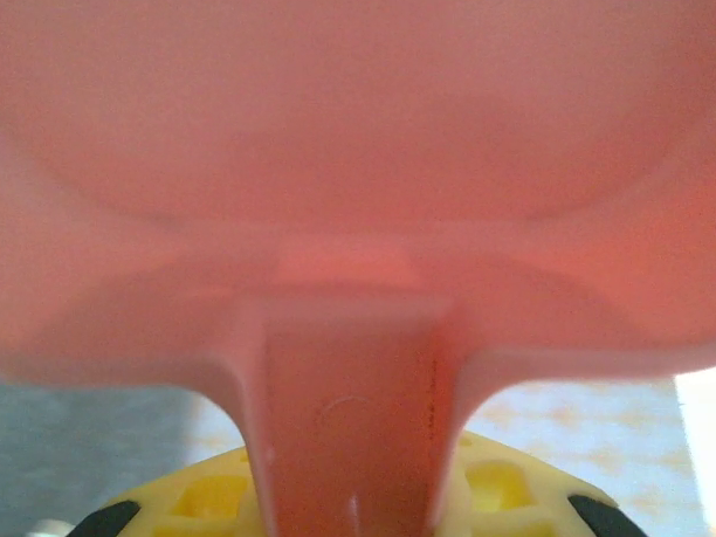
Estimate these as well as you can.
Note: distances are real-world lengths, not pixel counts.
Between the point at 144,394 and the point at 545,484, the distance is seven hundred forty-one millimetres.
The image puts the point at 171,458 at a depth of seven hundred eighty-two millimetres.
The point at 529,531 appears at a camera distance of fifty-six millimetres.
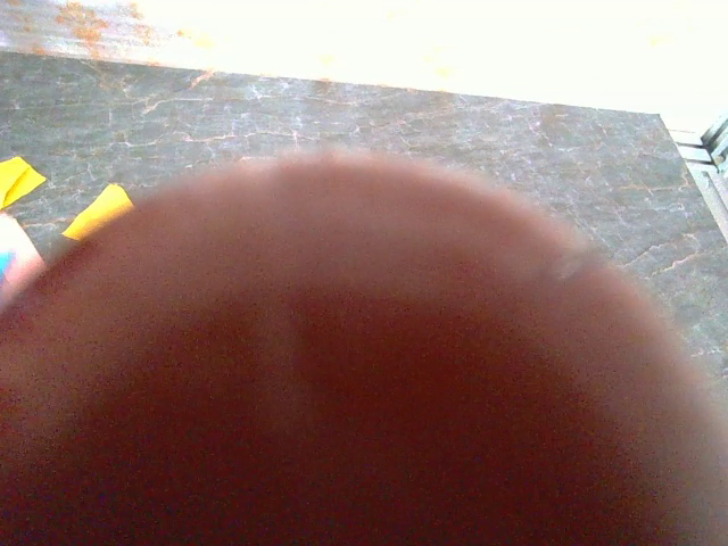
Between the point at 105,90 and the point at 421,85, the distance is three hundred sixty-five millimetres.
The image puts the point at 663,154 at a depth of four hundred ninety-one millimetres.
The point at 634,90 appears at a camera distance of five hundred seventeen millimetres.
